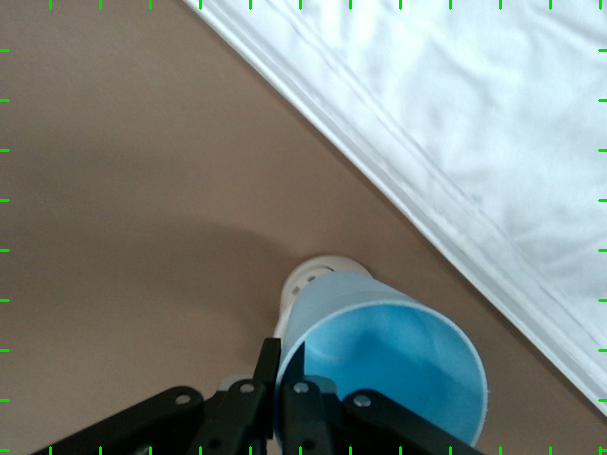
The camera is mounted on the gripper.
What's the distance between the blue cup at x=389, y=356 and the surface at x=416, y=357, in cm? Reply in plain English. The surface at x=416, y=357 lies at a distance from the blue cup at x=389, y=356 of about 1.7 cm.
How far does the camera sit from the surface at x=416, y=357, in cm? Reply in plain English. The scene depth at the surface at x=416, y=357 is 18.4 cm.
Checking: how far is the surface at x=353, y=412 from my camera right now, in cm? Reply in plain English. The camera sees the surface at x=353, y=412 at a depth of 10.6 cm.
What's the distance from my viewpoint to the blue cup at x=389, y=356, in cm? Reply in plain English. The blue cup at x=389, y=356 lies at roughly 19.7 cm from the camera.
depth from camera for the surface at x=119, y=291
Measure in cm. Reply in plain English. The surface at x=119, y=291 sits 32.7 cm from the camera.
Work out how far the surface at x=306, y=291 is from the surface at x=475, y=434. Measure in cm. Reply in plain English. The real-world distance between the surface at x=306, y=291 and the surface at x=475, y=434 is approximately 9.3 cm.
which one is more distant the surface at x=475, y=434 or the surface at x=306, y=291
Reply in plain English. Looking at the surface at x=475, y=434 and the surface at x=306, y=291, the one further back is the surface at x=306, y=291.
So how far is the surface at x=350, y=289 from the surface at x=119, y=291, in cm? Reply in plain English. The estimated distance from the surface at x=119, y=291 to the surface at x=350, y=289 is 25.3 cm.
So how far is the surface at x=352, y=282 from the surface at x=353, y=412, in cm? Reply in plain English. A straight line from the surface at x=352, y=282 to the surface at x=353, y=412 would be 7.1 cm long.
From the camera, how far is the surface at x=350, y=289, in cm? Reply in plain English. The depth of the surface at x=350, y=289 is 15.7 cm.
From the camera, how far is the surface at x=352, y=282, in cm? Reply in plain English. In this image, the depth of the surface at x=352, y=282 is roughly 17.0 cm.
